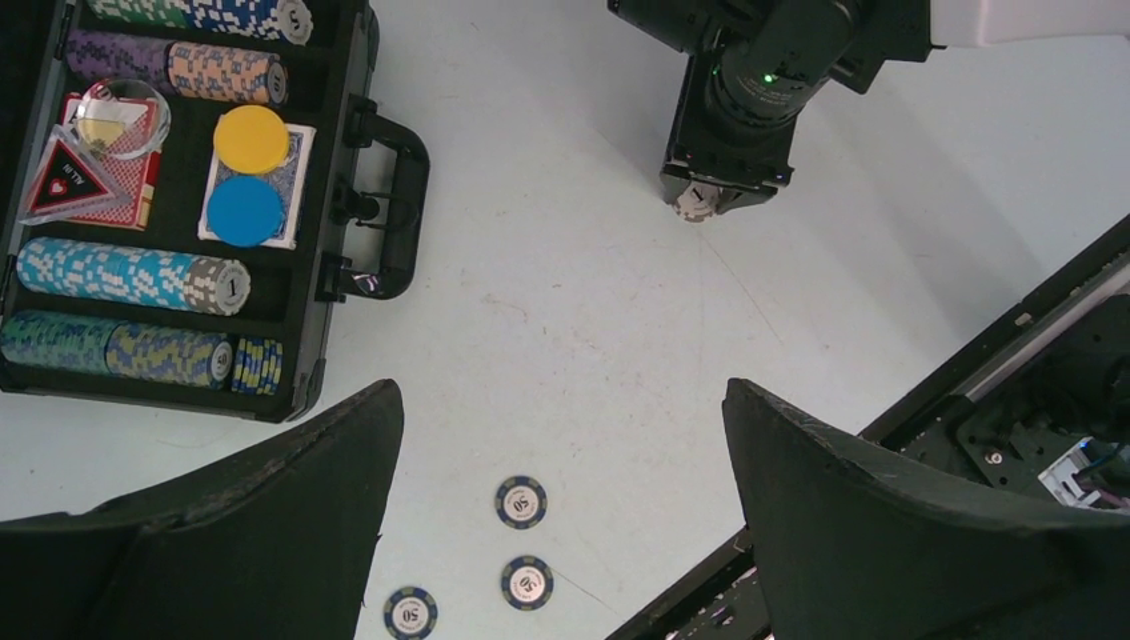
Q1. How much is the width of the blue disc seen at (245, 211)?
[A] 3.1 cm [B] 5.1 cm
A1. [B] 5.1 cm

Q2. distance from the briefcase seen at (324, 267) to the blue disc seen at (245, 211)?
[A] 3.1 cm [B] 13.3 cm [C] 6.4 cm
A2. [C] 6.4 cm

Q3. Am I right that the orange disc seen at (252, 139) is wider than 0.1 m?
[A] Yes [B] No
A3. [B] No

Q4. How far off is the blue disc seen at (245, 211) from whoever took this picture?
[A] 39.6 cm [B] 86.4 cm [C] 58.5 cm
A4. [A] 39.6 cm

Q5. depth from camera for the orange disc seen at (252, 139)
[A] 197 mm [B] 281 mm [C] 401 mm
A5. [C] 401 mm

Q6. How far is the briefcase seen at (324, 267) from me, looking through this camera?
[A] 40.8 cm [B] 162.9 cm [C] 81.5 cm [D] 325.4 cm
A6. [A] 40.8 cm

